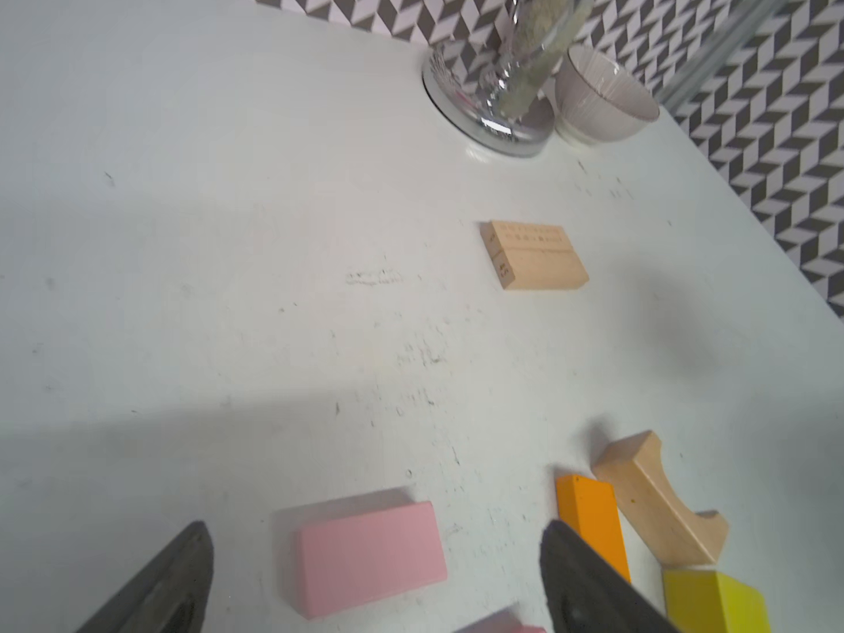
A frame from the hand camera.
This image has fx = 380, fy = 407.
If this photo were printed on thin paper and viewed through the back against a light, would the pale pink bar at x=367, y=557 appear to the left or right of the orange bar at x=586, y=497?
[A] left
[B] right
B
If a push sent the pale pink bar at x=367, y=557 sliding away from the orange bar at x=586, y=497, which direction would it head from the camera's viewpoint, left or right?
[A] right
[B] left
B
